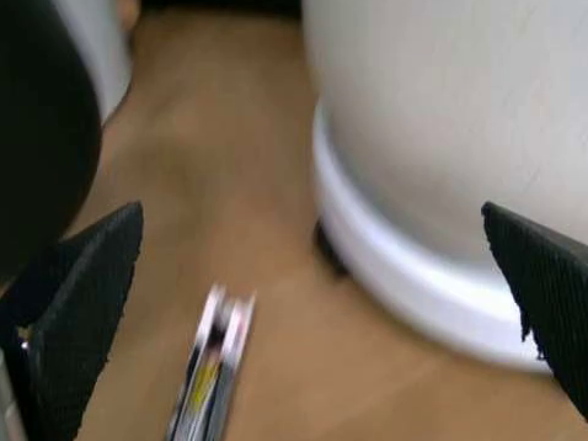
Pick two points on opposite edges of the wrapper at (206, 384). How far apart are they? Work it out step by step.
Physical size ≈ 5.2 cm
Edges: (185, 379), (233, 392)
Apparent size = √((233 - 185)² + (392 - 379)²) = 50 px
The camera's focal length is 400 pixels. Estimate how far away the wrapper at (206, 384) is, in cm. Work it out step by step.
Depth = focal length · physical size / apparent size = 400 · 5.2 / 50 = 41.6 cm
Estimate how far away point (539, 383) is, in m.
0.39
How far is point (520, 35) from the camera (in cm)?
22.1
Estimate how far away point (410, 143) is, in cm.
30.3
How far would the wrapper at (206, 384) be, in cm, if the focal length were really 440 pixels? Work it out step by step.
Depth = focal length · physical size / apparent size = 440 · 5.2 / 50 = 45.8 cm
